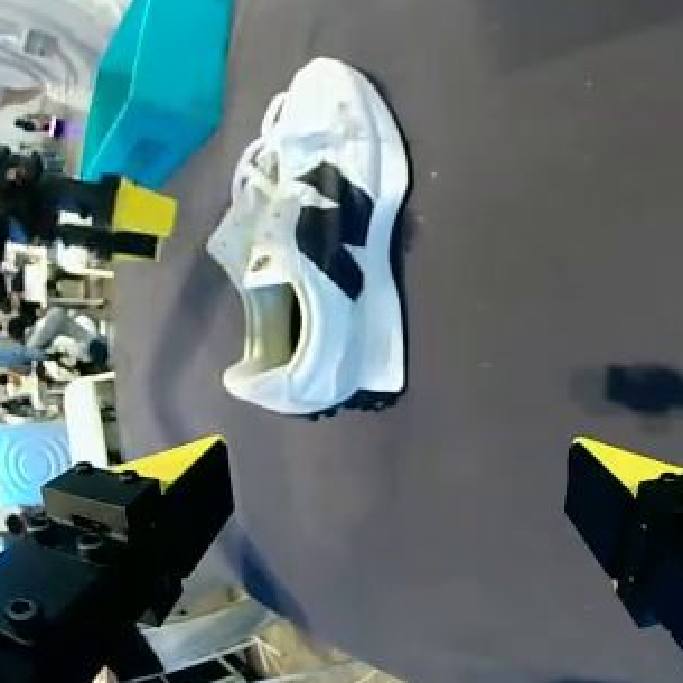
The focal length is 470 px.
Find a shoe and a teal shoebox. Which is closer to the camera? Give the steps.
Shoe: at (303, 238), depth: about 30.9 cm
Teal shoebox: at (157, 92), depth: about 52.0 cm
Compare the depths: 30.9 < 52.0
Closer to the camera: shoe
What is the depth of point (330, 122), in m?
0.34
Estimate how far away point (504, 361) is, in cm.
29.4
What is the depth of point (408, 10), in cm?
36.8
